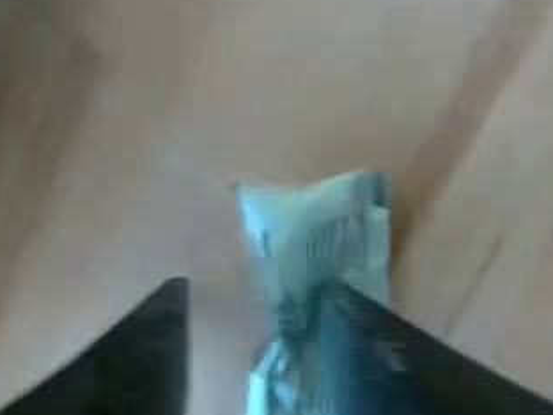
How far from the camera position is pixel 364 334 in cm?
8.5

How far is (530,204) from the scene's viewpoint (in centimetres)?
11.4

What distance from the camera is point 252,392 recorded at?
0.106 m

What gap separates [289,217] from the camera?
106 millimetres

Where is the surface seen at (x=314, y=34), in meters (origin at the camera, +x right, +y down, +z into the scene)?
(0.007, -0.032, 0.106)

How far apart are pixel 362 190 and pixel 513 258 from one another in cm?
3.3

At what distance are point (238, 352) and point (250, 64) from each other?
56 mm

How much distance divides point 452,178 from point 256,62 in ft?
0.141

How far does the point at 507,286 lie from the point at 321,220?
0.040 meters

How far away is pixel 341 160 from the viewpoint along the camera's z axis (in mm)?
111

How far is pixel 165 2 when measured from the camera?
0.340 ft

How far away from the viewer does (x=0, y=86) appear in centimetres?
10.4

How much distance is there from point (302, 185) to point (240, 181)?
12 mm

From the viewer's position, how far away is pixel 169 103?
0.107 meters

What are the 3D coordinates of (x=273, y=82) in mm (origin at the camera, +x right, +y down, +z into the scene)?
(-1, -23, 107)

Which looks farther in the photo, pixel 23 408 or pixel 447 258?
pixel 447 258

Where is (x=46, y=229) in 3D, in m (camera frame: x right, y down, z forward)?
(-0.045, 0.004, 0.109)

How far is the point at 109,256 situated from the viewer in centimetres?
11.1

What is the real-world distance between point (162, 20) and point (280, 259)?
1.93 inches

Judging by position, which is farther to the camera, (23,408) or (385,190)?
(385,190)

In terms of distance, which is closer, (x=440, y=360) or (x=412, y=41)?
(x=440, y=360)
